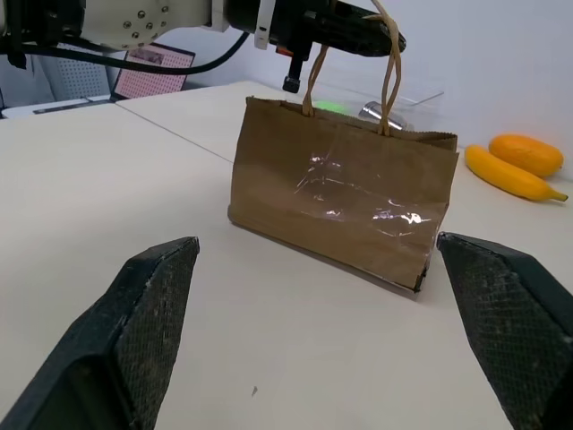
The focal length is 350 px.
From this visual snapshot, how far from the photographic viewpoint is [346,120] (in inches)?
12.86

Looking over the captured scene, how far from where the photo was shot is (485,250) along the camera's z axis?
8.0 cm

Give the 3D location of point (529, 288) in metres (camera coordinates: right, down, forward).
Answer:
(0.047, 0.014, 0.066)

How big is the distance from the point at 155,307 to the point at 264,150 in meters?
0.295

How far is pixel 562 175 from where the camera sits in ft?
1.957

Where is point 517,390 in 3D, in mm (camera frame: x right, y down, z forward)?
(46, 34, 68)

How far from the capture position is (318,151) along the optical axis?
33.6cm

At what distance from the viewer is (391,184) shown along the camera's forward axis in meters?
0.315

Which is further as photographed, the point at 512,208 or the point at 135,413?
the point at 512,208

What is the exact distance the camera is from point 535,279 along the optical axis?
6.8cm

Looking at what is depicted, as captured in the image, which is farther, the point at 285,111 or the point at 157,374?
the point at 285,111

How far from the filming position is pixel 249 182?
1.200 ft

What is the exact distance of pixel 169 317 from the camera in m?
0.079

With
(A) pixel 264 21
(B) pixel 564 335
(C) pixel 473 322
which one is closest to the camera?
(B) pixel 564 335

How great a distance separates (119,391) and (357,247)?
283 mm

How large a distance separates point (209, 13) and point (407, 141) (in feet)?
0.644

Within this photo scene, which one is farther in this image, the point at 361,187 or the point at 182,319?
the point at 361,187

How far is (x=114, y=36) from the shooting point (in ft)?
0.813

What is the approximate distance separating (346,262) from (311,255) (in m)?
0.036

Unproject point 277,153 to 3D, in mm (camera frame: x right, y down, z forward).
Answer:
(-4, -63, 350)

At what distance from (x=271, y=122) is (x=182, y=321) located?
0.927 feet

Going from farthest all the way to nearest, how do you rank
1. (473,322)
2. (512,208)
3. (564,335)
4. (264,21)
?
(512,208) > (264,21) > (473,322) > (564,335)

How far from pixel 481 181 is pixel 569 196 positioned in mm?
135
